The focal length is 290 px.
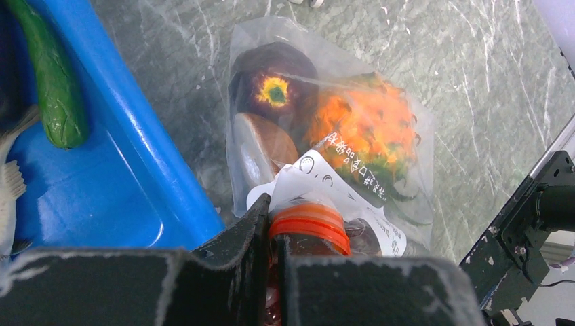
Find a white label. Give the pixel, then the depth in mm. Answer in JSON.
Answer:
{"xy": [353, 197], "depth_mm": 159}

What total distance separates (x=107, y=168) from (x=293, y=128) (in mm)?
170

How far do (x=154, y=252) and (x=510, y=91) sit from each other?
55.0 centimetres

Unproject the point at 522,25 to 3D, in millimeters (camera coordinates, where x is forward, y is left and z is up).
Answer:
(459, -373, 220)

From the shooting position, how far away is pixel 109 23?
26.3 centimetres

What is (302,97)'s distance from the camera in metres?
0.208

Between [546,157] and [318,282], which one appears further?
[546,157]

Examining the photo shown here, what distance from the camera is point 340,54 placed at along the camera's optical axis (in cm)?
33.9

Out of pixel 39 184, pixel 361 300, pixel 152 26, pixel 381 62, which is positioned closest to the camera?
pixel 361 300

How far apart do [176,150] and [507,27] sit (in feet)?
1.748

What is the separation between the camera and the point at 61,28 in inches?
5.71

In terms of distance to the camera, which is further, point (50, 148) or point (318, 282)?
point (50, 148)

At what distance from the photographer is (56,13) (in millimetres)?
143

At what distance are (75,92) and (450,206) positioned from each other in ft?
1.391

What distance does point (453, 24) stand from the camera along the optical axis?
40.8 centimetres

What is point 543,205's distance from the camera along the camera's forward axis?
410 millimetres

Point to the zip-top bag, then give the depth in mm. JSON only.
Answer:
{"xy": [407, 136], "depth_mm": 242}

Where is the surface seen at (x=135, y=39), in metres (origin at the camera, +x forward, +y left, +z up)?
(0.269, 0.140, 0.116)

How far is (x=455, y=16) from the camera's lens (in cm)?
41.1

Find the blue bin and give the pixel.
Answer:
(135, 156)
